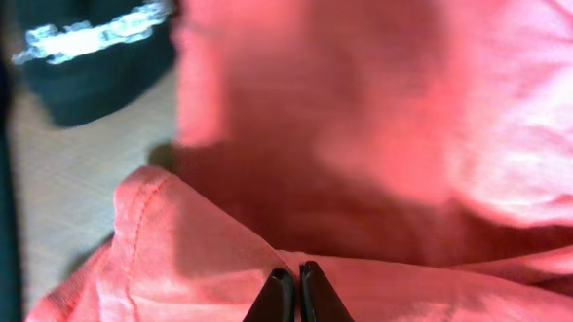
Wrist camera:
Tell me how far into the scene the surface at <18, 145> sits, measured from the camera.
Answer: about 14.0cm
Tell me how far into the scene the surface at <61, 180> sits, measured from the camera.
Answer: about 14.4cm
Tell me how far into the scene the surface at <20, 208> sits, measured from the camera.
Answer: about 14.5cm
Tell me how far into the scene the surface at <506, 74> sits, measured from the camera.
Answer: about 14.7cm
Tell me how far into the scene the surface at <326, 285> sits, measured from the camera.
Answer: about 7.6cm
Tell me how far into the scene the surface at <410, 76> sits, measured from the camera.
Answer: about 14.6cm
